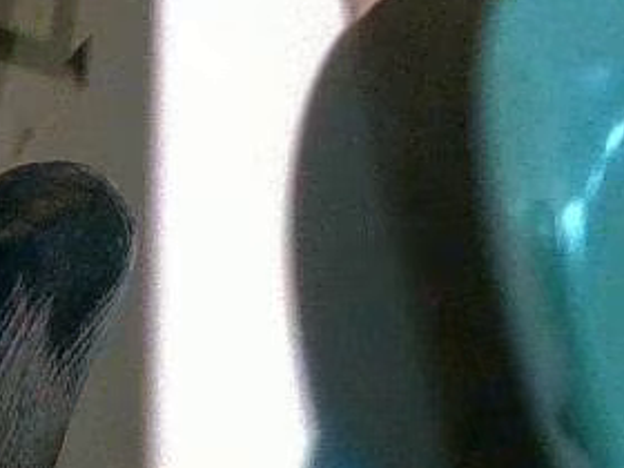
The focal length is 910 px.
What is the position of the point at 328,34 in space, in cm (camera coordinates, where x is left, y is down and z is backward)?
(-0.3, -3.9, -17.7)

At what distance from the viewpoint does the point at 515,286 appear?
0.110 meters

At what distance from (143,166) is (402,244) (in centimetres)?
4.6

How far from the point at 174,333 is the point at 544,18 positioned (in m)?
0.084

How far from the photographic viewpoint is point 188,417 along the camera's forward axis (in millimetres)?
122

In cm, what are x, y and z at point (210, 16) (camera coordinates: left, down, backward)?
(1.8, -3.9, -16.2)

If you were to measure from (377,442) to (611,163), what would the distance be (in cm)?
8.1

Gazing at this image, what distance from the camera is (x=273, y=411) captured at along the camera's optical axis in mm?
129

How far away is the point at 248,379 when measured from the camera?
0.425ft

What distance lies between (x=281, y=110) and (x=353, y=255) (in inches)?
1.14

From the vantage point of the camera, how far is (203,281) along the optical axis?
133 millimetres

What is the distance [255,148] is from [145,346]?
0.132 ft

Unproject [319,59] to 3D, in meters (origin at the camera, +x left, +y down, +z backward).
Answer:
(-0.002, -0.033, -0.171)

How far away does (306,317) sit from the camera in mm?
140

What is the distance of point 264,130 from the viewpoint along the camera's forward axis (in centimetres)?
15.3

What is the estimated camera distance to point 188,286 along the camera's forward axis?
0.131 meters

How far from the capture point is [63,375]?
87 mm
